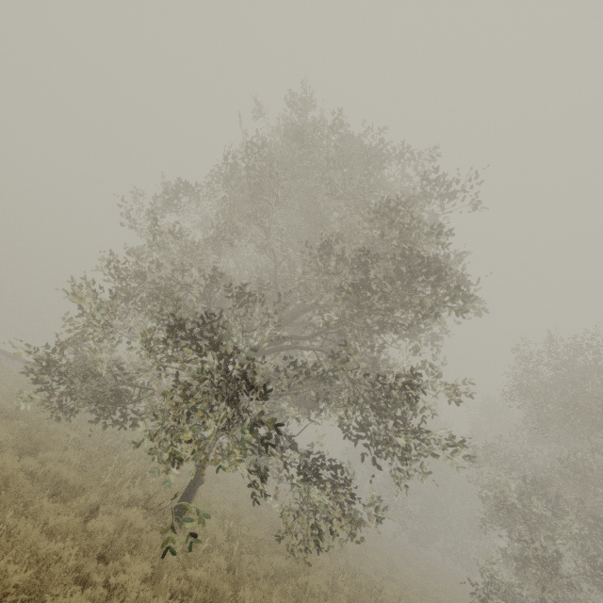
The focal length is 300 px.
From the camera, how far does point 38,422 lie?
10.2 metres

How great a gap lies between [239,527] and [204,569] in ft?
11.4

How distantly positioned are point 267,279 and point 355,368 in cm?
777

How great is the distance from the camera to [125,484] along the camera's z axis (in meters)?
8.54

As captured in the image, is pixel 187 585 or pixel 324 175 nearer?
pixel 187 585

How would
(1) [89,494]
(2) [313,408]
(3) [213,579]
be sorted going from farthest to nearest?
(2) [313,408] → (1) [89,494] → (3) [213,579]

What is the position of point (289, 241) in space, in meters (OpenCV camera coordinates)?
(-0.53, -2.68, 13.51)

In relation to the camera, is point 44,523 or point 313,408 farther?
point 313,408

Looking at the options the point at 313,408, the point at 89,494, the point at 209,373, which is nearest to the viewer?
the point at 209,373

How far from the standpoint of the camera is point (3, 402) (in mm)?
10211

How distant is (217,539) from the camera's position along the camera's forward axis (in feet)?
27.5

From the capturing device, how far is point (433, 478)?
31297 mm

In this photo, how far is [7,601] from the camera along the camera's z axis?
3.69 m

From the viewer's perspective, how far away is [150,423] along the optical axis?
82.8 feet

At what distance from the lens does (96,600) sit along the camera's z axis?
462 centimetres

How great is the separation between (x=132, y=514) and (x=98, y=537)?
3.52 feet

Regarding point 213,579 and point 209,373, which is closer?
point 209,373

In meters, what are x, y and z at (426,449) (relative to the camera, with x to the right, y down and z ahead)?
(3.13, 3.72, 7.56)

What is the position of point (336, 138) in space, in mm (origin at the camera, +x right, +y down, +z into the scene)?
(1126, -5180, 9609)

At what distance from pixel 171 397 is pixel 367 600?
32.7 feet

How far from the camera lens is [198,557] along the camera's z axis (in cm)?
682

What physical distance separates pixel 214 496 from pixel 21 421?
796 cm

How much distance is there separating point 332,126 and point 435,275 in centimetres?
570
